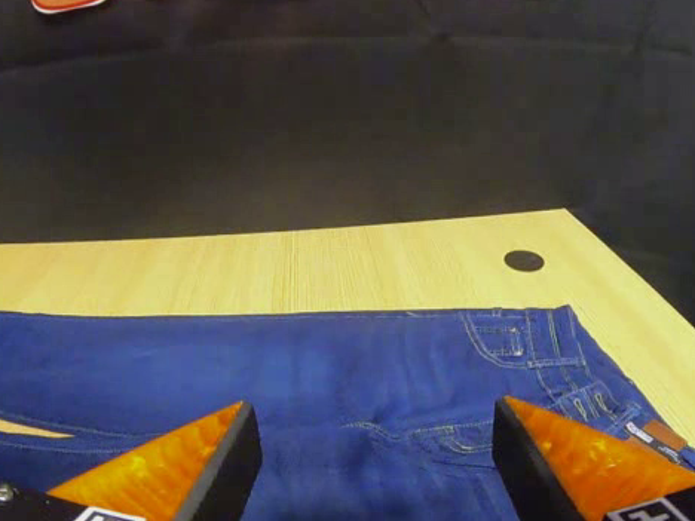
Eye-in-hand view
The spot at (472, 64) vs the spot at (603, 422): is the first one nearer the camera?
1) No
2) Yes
1) No
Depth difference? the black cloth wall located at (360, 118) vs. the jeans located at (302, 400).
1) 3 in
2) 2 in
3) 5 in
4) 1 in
3) 5 in
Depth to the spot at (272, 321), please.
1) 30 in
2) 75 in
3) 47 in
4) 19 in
4) 19 in
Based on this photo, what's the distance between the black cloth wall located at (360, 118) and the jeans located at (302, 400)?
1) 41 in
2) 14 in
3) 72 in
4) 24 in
2) 14 in
